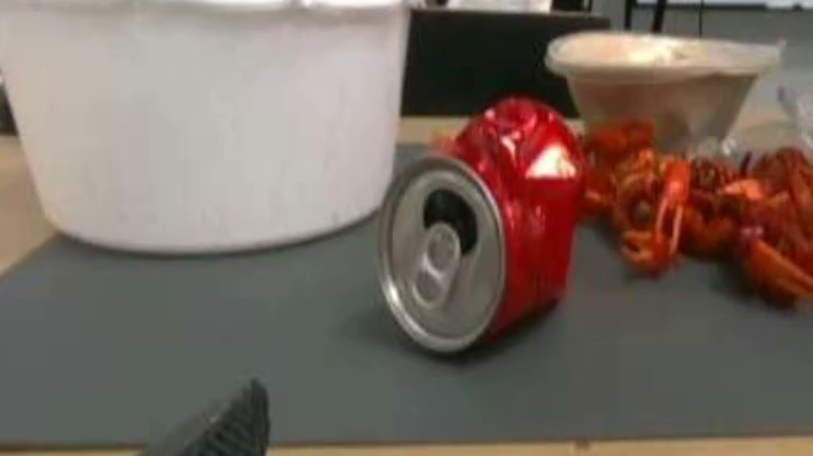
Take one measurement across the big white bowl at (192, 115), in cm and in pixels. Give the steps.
Real size ≈ 18.1 cm
Edges: (14, 110), (397, 122)
Size in the image = sqrt((397 - 14)^2 + (122 - 110)^2) = 383 px
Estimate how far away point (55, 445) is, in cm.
20.4
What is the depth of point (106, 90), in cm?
30.0
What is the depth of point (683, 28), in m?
2.638
